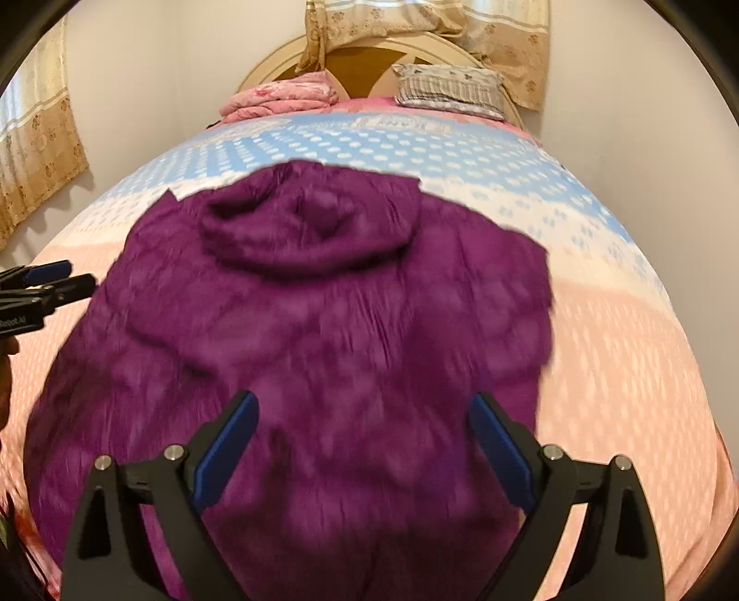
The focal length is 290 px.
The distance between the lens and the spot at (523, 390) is 142 millimeters.
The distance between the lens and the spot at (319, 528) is 99 millimeters.
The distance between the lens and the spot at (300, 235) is 234 millimeters.
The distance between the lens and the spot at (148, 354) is 163 millimeters.
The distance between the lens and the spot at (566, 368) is 175 millimeters.
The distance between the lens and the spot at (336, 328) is 177 millimeters.
